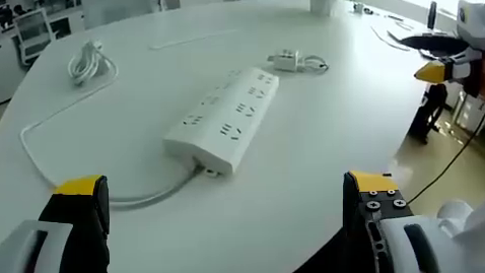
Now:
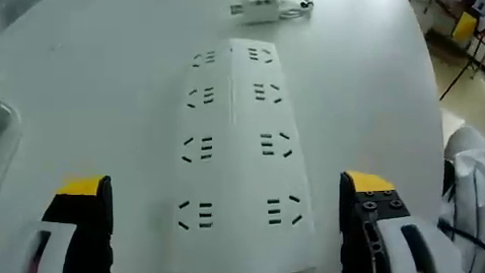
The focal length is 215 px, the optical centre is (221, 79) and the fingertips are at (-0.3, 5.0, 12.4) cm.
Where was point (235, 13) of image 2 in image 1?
[269, 61]
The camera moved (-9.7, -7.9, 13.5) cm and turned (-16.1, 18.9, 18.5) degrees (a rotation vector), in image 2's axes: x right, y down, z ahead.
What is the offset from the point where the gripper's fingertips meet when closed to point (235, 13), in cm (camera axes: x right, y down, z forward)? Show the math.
Same point in image 1: (269, 61)
Lens distortion: small
With the camera's turn undone = (269, 61) rotated by (16.1, -18.9, -18.5) degrees = (180, -6)
Disparity in x = 180 - 235 = -55 px
Pixels from centre = 180 - 221 = -41 px
Depth = (focal length * move right - pixels from centre * move ahead) / disparity = (215 * (-9.7) - (-41) * 13.5) / (-55) = (-2085.5 - (-553.5)) / (-55) = -1532 / (-55) = 27.9 cm
Right of the camera ≈ 1.9 cm
Down from the camera ≈ -8.8 cm
From the fingertips = (right, down, depth) - fingertips = (1.9, -8.8, 27.9) - (-0.3, 5.0, 12.4) = (2.2, -13.8, 15.5) cm
Between the fingers? no
